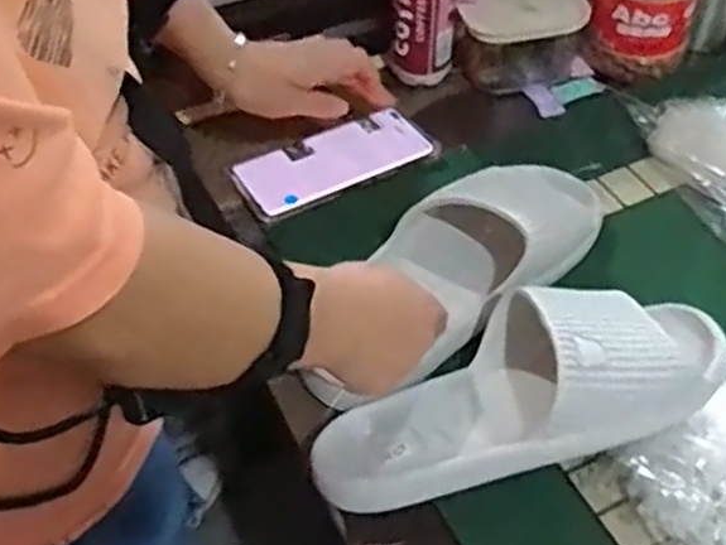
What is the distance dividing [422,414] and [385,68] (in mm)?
391

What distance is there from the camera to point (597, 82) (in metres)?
0.783

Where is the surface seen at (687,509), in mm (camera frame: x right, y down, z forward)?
(181, 132, 479)

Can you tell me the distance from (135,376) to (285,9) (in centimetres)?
46.2

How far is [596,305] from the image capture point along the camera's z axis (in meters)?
0.531

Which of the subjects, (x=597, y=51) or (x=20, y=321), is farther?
(x=597, y=51)

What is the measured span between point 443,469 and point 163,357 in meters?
0.189

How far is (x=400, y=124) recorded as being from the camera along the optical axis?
0.737 metres

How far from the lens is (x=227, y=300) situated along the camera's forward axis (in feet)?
1.242

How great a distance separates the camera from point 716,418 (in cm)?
52.0

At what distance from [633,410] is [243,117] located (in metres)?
0.416

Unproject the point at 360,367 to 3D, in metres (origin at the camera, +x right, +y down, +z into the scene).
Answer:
(-0.001, 0.056, 0.504)

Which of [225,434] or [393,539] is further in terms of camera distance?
[225,434]

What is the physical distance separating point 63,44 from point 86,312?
10.1 centimetres

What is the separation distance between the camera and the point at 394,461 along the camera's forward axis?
0.499 m

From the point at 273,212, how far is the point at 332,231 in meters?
0.051

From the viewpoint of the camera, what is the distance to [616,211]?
0.669 metres

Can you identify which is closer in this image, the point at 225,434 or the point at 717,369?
the point at 717,369

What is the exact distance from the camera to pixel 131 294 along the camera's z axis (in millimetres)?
345

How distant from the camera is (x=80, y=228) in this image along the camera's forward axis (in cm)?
28.5

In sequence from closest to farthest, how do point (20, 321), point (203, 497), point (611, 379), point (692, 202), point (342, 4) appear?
point (20, 321)
point (611, 379)
point (692, 202)
point (342, 4)
point (203, 497)

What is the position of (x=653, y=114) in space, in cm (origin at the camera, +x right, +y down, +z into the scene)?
(23.7, -12.9, 71.1)

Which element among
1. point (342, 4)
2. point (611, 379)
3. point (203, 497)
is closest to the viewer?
point (611, 379)
